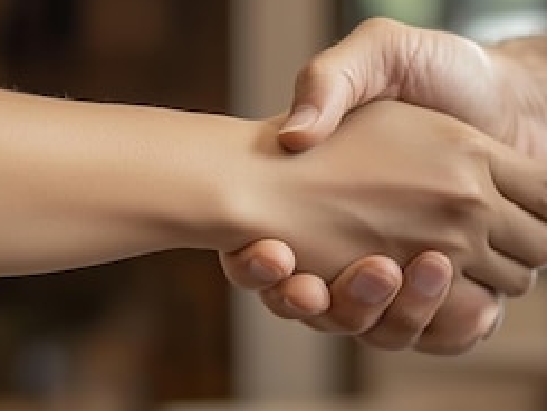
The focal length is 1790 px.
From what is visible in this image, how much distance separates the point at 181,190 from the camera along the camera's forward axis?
41.8 inches

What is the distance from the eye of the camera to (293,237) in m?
1.12

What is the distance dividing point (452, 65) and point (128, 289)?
197 inches

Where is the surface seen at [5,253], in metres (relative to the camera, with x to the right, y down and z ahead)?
(-0.15, 0.03, 1.01)

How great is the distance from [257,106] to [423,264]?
14.4 ft

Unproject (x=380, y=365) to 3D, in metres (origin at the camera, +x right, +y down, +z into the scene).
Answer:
(0.33, 0.49, 5.51)

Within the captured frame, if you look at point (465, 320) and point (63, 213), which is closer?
point (63, 213)

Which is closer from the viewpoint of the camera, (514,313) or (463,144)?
(463,144)

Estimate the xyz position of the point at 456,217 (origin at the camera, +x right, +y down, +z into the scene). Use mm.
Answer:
(122, 8, 1191)

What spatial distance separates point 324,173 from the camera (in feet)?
3.72

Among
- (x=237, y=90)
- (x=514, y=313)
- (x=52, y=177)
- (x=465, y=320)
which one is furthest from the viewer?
(x=237, y=90)

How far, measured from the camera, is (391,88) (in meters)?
1.18

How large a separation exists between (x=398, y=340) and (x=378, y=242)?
0.22 ft

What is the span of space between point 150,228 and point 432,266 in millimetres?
196

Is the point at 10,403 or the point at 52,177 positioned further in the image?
the point at 10,403

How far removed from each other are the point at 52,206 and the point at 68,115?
0.06 meters

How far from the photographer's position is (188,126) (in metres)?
1.08

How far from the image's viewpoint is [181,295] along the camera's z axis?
6.01 m

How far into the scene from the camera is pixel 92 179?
3.39 ft

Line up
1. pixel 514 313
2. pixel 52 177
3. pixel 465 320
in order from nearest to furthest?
pixel 52 177 < pixel 465 320 < pixel 514 313

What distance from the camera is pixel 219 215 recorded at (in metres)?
1.08

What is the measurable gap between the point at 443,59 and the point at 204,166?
0.70ft

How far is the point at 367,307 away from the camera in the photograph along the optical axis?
44.5 inches
